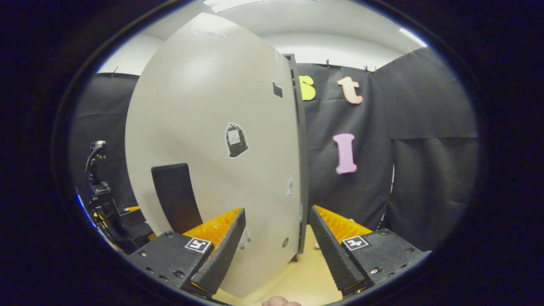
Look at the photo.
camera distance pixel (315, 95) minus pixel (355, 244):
0.875 m.
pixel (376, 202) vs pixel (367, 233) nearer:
Pixel (367, 233).
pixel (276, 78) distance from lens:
0.308 m.
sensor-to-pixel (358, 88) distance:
0.842 m.
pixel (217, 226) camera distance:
0.104 m.
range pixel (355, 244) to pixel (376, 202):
1.069 m.
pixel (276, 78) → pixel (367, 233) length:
0.384 m.
